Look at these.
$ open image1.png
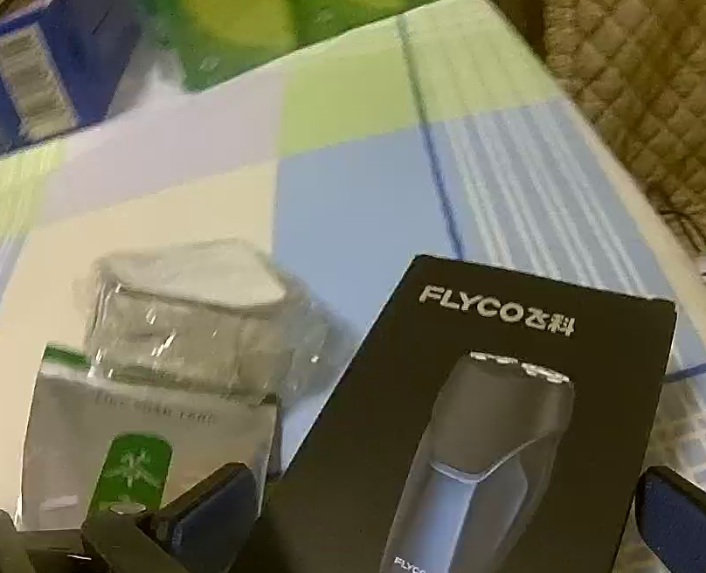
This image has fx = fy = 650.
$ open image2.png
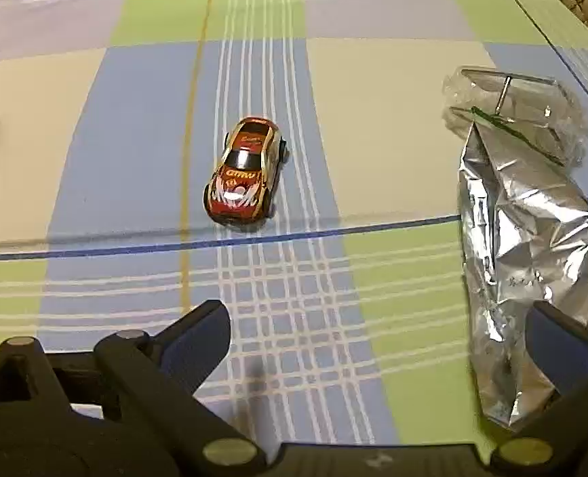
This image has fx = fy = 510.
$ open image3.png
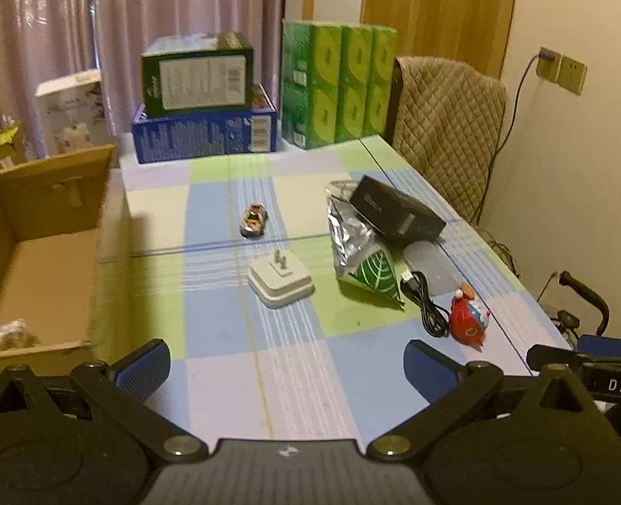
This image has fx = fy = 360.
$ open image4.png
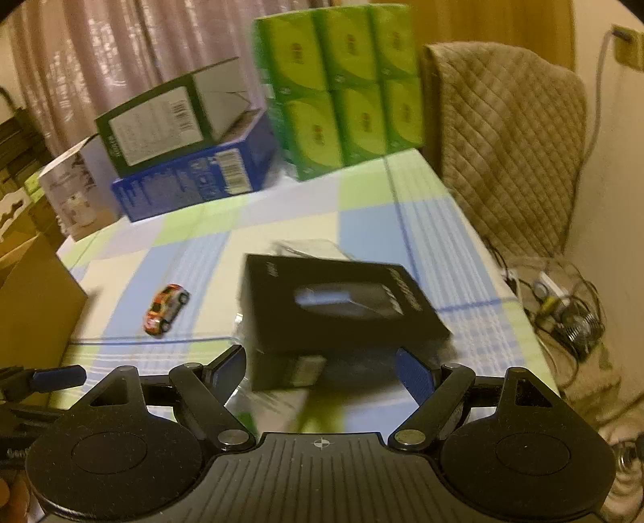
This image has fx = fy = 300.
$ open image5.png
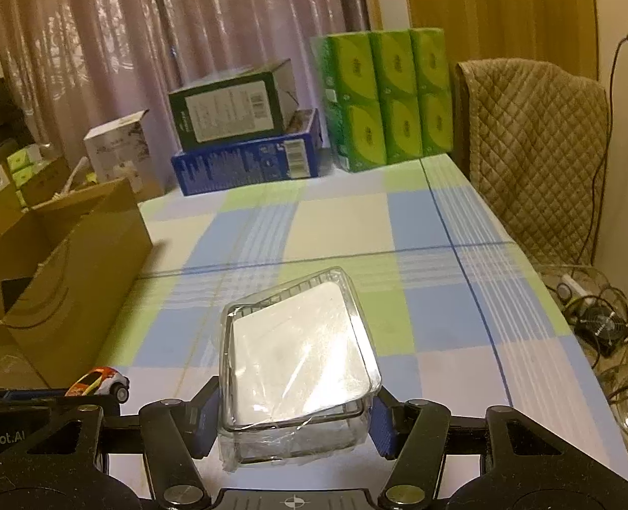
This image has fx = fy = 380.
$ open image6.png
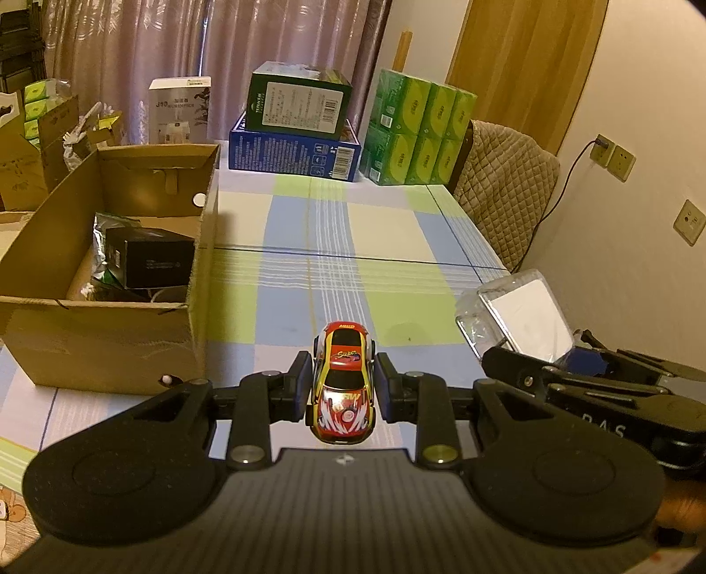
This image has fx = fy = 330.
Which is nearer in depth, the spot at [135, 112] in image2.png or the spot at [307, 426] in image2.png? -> the spot at [307, 426] in image2.png
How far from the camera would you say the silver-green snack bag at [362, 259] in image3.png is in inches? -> 16.5 inches
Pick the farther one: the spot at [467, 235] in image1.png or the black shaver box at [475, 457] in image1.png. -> the spot at [467, 235] in image1.png
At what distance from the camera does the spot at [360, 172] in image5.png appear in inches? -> 27.9 inches
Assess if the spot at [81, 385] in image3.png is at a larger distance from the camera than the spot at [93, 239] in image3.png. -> no
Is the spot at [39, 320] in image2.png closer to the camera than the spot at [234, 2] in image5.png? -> yes
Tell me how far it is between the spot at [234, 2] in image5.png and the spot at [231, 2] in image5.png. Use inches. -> 0.4 inches
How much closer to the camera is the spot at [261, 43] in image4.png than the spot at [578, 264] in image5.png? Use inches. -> 21.4 inches
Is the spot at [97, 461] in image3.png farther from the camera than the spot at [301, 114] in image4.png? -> no
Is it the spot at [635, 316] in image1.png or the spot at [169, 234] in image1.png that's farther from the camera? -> the spot at [169, 234] in image1.png
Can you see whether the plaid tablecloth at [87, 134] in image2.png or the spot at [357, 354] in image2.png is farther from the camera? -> the plaid tablecloth at [87, 134] in image2.png
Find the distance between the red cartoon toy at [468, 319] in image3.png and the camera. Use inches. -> 14.0 inches
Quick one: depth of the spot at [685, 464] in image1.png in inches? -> 6.8 inches
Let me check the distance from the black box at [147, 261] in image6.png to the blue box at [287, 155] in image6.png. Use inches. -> 18.4 inches
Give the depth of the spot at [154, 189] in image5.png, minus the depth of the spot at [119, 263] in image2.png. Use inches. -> 21.1 inches
